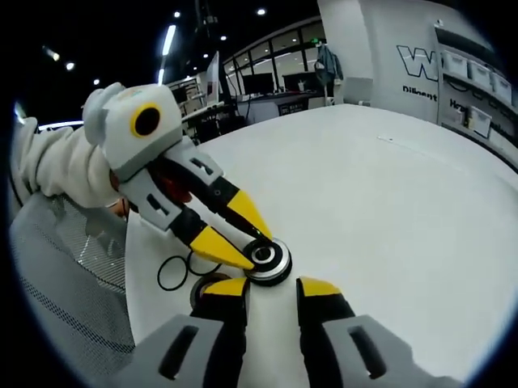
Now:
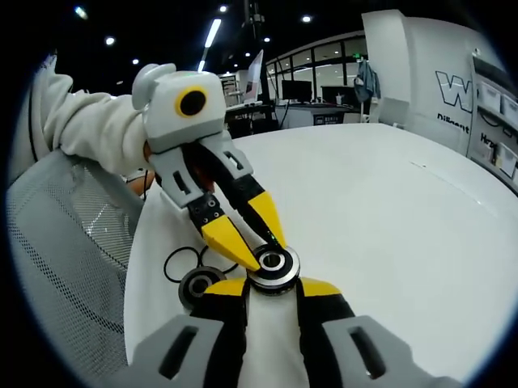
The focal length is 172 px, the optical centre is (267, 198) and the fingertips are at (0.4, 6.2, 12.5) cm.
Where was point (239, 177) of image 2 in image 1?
[212, 182]
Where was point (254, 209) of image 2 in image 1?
[234, 211]
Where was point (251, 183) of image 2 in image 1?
[224, 186]
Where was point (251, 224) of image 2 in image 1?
[235, 223]
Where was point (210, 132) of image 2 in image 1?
[171, 143]
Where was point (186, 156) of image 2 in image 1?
[154, 175]
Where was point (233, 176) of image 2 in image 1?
[206, 183]
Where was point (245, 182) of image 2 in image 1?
[219, 185]
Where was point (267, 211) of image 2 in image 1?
[247, 210]
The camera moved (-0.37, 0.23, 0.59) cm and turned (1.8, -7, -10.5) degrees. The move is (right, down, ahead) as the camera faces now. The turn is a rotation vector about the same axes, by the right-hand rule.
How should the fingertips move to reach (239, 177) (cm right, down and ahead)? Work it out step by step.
In image 1: (212, 182)
Lens distortion: small
With the camera's turn undone = (212, 182) rotated by (-1.8, 7, 10.5) degrees = (238, 180)
Parallax in y = 180 − 177 = 3 px, too small to triangulate
Depth ≈ 14.1 cm
Right of the camera = (x − centre x) × depth ÷ focal length = (239 − 267) × 14.1 ÷ 172 = -2.3 cm
Down from the camera = (y − centre y) × depth ÷ focal length = (177 − 198) × 14.1 ÷ 172 = -1.7 cm
From the fingertips = (right, down, depth) − fingertips = (-2.3, -1.7, 14.1) − (0.4, 6.2, 12.5) = (-2.7, -7.9, 1.6) cm
Is that point where the fingertips would close? no
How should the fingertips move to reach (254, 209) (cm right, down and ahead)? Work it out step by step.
In image 1: (234, 211)
Lens distortion: small
With the camera's turn undone = (234, 211) rotated by (-1.8, 7, 10.5) degrees = (253, 212)
Parallax in y = 212 − 209 = 3 px, too small to triangulate
Depth ≈ 13.3 cm
Right of the camera = (x − centre x) × depth ÷ focal length = (254 − 267) × 13.3 ÷ 172 = -1.0 cm
Down from the camera = (y − centre y) × depth ÷ focal length = (209 − 198) × 13.3 ÷ 172 = 0.9 cm
From the fingertips = (right, down, depth) − fingertips = (-1.0, 0.9, 13.3) − (0.4, 6.2, 12.5) = (-1.4, -5.3, 0.8) cm
Is that point where the fingertips would close? no
